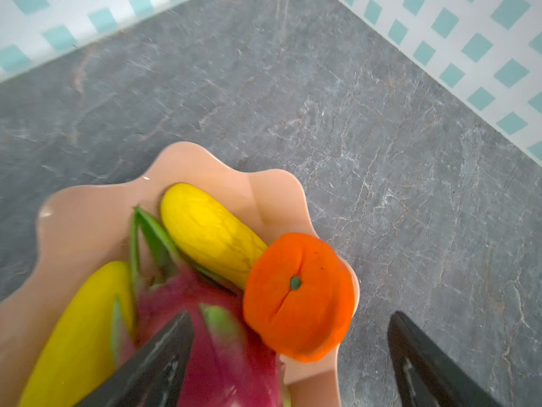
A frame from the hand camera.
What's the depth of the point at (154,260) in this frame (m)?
approximately 0.189 metres
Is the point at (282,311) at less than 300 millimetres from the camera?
yep
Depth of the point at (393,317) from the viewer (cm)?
approximately 8.6 centimetres
